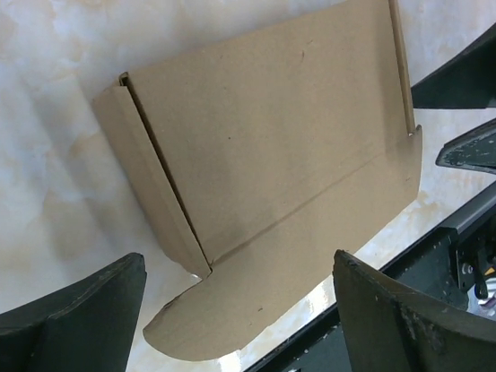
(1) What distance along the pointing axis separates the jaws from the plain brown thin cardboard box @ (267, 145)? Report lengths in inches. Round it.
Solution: 2
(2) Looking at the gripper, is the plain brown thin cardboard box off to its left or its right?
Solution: right
